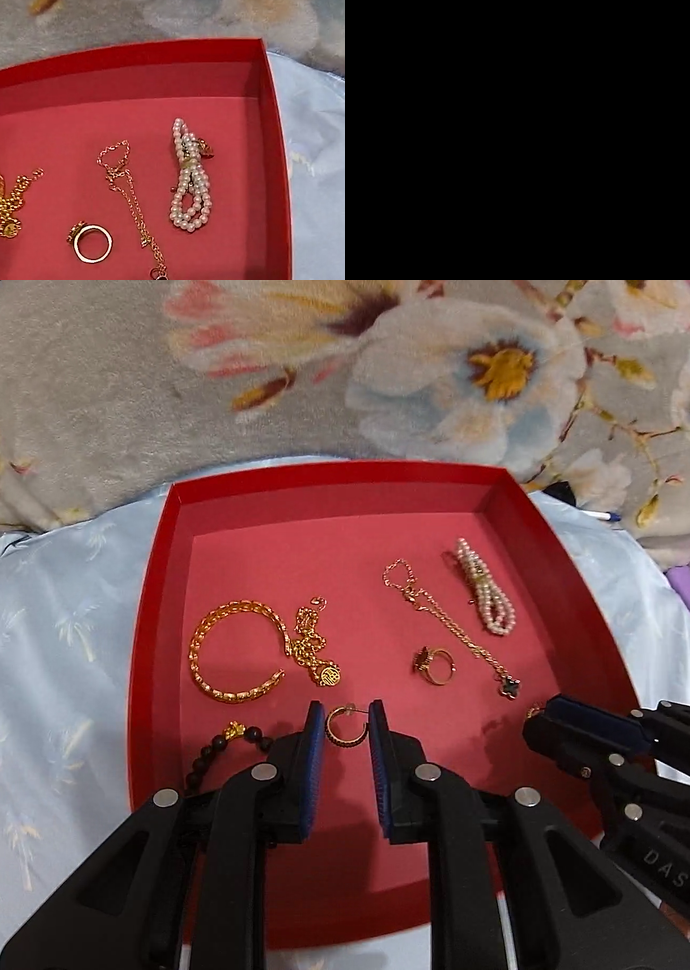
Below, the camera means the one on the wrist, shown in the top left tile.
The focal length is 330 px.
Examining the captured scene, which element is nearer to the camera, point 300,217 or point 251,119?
point 300,217

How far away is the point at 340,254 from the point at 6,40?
0.363 meters

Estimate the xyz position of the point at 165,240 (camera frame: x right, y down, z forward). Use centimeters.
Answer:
(-0.3, 5.2, 16.7)

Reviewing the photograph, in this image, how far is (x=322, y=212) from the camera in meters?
0.179

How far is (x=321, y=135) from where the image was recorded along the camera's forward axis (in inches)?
8.42

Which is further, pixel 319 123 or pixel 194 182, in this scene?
pixel 319 123

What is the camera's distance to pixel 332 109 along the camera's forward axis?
0.233 metres

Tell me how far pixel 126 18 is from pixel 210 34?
7.7 centimetres

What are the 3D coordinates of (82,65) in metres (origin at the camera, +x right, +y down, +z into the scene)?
(-0.064, -0.058, 0.240)

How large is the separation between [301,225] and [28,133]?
0.211 m

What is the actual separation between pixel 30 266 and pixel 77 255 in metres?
0.031

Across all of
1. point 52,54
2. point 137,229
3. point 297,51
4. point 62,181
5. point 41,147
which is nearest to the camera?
point 137,229

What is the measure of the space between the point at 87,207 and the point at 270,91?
0.124m

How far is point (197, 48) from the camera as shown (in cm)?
21.9

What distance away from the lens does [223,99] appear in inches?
9.51

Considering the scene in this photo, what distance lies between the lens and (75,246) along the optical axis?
0.554ft

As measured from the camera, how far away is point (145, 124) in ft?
0.765

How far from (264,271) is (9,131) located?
22.7 centimetres

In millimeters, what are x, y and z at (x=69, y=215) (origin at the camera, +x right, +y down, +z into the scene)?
(-61, 44, 188)

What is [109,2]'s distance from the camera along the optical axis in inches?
11.29

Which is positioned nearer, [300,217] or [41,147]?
[300,217]

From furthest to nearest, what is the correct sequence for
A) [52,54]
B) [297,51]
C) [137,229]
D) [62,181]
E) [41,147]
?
[52,54]
[297,51]
[41,147]
[62,181]
[137,229]

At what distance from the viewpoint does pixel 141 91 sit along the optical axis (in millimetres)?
251
